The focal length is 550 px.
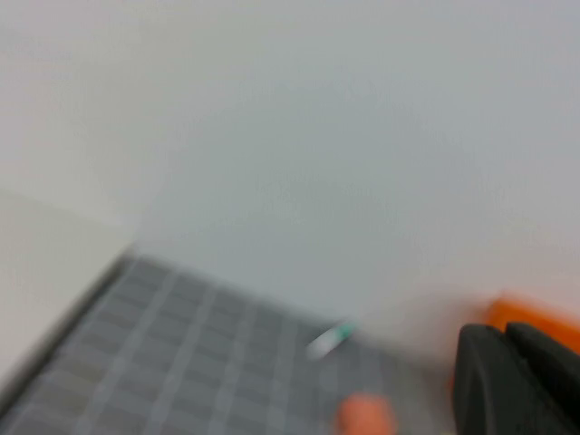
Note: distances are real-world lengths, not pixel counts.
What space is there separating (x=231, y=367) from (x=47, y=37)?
0.386m

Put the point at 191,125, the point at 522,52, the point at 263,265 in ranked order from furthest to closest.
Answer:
1. the point at 263,265
2. the point at 191,125
3. the point at 522,52

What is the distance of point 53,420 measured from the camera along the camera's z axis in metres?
0.416

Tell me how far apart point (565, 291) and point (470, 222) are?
5.38 inches

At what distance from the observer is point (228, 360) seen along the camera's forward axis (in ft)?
1.782

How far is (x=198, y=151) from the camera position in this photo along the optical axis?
0.601m

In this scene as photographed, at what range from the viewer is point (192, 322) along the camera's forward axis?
0.579m

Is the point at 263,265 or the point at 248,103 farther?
the point at 263,265

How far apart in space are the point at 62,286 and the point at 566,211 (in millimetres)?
519

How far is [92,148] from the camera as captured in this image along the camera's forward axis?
61.6 cm

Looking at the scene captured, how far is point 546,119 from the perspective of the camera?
1.796ft

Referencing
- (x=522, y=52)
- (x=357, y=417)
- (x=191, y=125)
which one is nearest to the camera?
(x=357, y=417)

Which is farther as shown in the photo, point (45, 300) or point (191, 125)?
point (191, 125)

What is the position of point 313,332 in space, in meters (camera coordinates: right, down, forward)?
(0.031, 0.125, 0.639)

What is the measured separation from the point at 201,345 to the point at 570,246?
1.335 feet

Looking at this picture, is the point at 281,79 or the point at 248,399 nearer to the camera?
the point at 248,399

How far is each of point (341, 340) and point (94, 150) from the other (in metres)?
0.352

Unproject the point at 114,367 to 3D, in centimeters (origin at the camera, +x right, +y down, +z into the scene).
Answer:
(-15.1, 12.6, 48.4)

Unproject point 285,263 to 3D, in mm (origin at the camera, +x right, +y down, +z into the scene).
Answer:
(-1, 45, 644)

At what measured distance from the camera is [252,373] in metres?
0.537

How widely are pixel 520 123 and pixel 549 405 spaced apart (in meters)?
0.526

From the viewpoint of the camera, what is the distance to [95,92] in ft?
1.930

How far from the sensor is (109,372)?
0.477m
